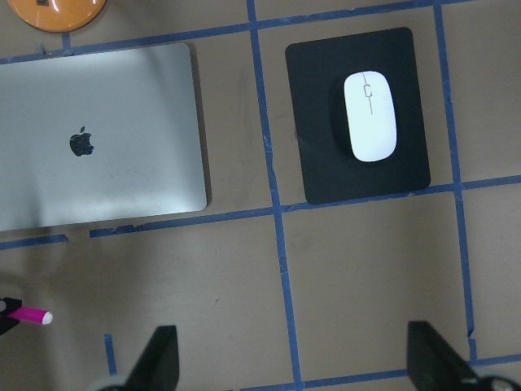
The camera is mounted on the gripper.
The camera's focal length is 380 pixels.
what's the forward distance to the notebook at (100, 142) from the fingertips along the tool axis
Approx. 34 centimeters.
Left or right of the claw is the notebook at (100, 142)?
Left.
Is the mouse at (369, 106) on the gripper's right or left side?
Right.
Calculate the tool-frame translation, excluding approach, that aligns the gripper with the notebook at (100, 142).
Left 22 centimeters, then up 9 centimeters.
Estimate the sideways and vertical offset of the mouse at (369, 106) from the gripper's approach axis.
Right 12 centimeters, then up 13 centimeters.
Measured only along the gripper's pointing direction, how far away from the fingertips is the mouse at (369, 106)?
Approx. 32 centimeters.
